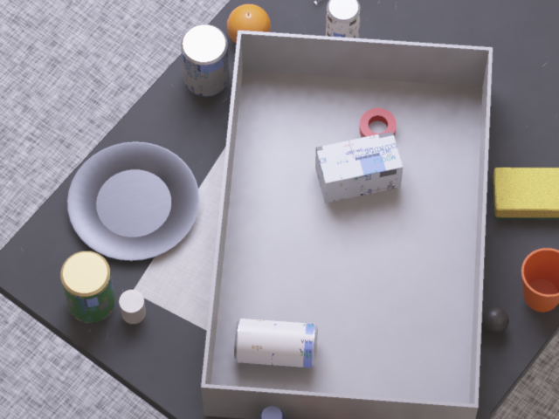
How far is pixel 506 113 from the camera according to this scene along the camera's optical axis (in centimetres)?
326.9

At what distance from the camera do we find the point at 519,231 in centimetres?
317.8

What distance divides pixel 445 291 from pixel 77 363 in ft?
3.565

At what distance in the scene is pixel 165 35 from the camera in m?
4.307

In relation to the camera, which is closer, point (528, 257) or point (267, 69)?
point (528, 257)

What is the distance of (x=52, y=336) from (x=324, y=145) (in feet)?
3.248

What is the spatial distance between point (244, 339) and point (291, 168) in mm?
333

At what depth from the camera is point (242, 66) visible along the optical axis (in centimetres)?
329.0

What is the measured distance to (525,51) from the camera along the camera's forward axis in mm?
3320

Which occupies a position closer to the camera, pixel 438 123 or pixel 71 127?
pixel 438 123

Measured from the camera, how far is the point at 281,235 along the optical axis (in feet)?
10.414

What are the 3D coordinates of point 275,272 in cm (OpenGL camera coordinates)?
(-0.6, -9.8, -314.7)

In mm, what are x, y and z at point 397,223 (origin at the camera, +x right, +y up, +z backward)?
(185, -23, -3182)

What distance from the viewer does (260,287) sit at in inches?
123.45

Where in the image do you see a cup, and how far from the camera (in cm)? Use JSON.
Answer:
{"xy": [541, 279], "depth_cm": 313.8}

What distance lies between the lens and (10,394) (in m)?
3.957

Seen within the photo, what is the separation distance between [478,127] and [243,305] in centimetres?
48.6
